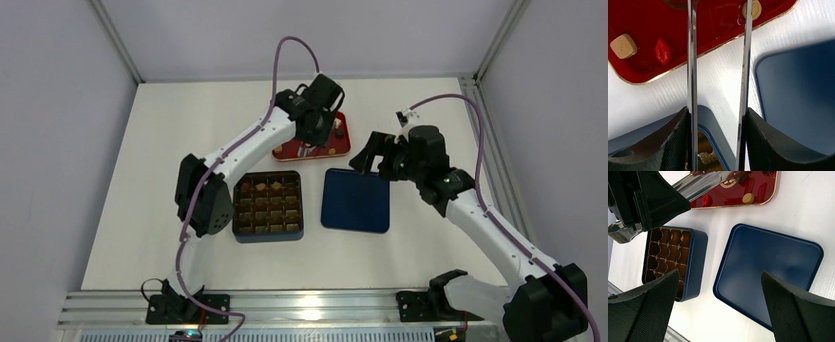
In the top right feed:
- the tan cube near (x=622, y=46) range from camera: 10.2 inches.
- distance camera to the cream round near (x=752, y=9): 9.6 inches.
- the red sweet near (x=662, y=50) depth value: 10.2 inches.
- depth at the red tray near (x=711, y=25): 10.2 inches.
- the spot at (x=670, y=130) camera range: 3.9 inches.
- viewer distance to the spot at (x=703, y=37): 10.4 inches.
